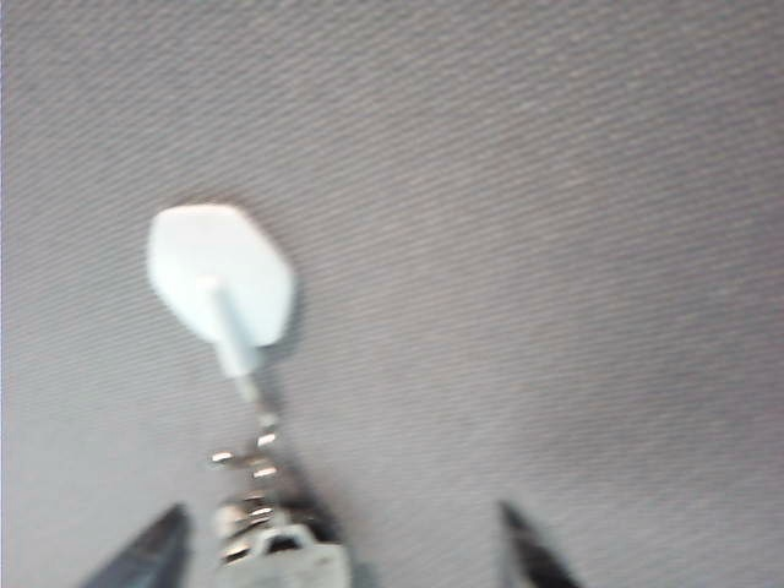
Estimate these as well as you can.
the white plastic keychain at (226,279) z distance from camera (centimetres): 10.5
